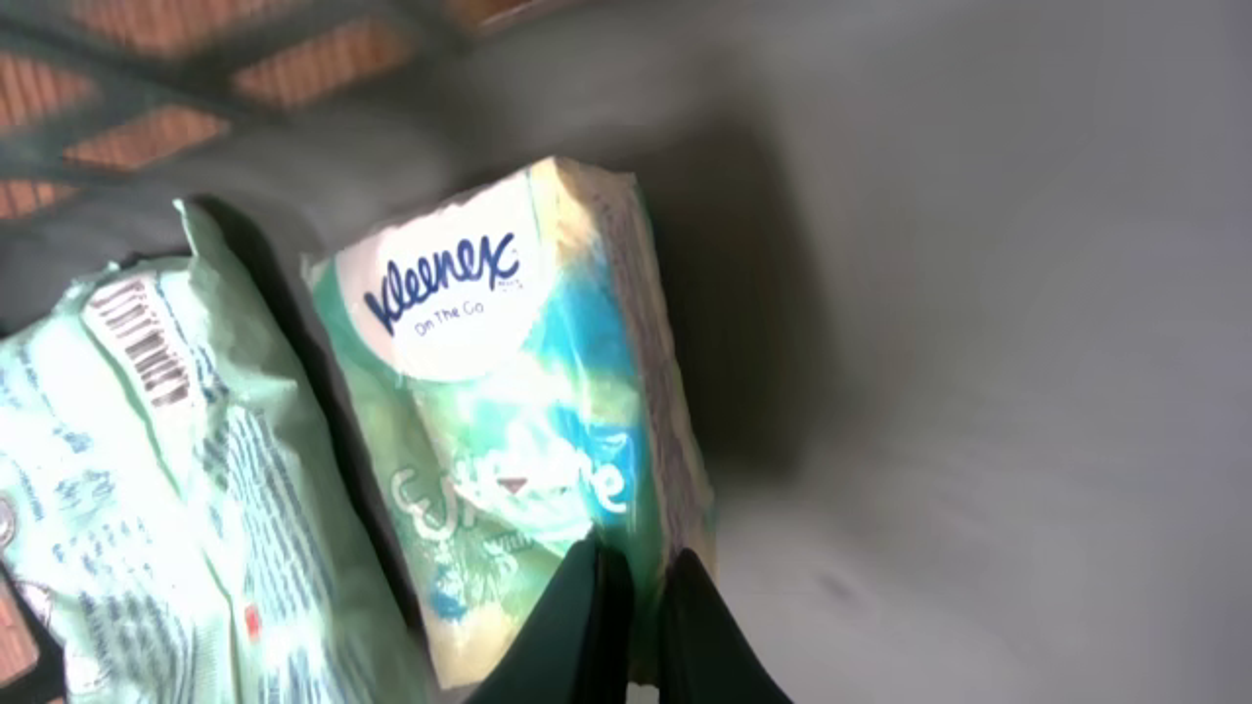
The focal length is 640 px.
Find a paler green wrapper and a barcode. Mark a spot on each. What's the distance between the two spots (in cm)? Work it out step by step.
Paler green wrapper: at (493, 304), depth ~ 9.5 cm
Barcode: at (124, 309), depth ~ 11.9 cm
Difference in the image plane ~ 7.5 cm
Depth difference = 11.9 - 9.5 = 2.4 cm
Distance = sqrt(difference in the image plane**2 + depth difference**2) = sqrt(7.5**2 + 2.4**2) = 7.9 cm
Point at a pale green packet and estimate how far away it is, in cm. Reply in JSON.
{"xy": [188, 556], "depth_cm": 12.9}
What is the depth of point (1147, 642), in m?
0.115
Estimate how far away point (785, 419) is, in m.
0.120
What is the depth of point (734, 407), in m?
0.121
